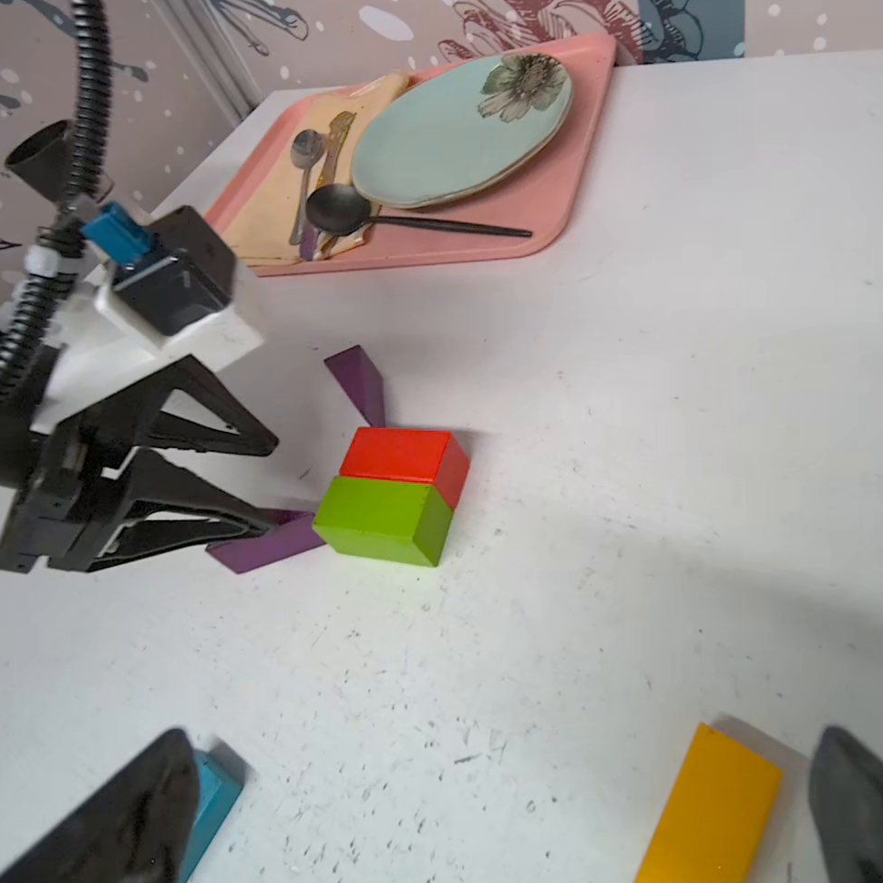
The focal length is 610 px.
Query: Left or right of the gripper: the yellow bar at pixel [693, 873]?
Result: right
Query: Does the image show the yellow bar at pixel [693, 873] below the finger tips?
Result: yes
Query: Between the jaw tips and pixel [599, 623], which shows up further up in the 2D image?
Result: pixel [599, 623]
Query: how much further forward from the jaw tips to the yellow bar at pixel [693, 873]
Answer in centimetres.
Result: 5.2
